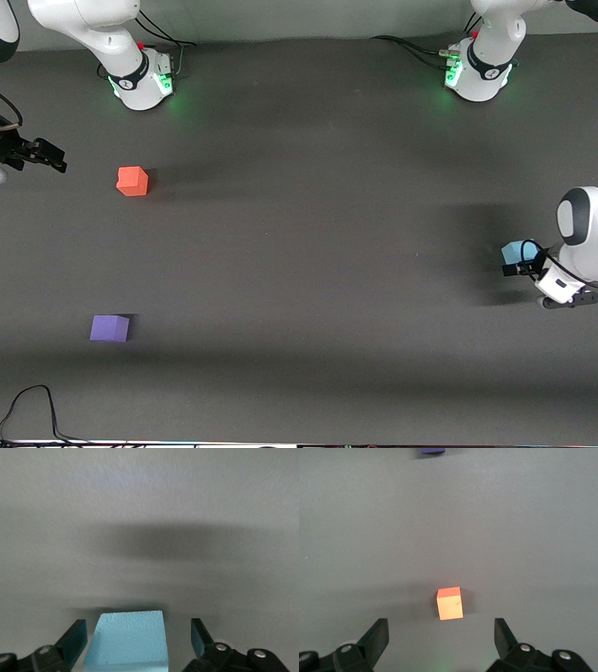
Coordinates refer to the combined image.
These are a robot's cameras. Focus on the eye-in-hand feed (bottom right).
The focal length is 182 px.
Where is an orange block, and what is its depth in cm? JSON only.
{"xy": [450, 603], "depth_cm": 46.2}
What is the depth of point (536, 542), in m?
0.482
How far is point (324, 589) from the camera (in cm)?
52.2
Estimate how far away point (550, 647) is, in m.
0.550
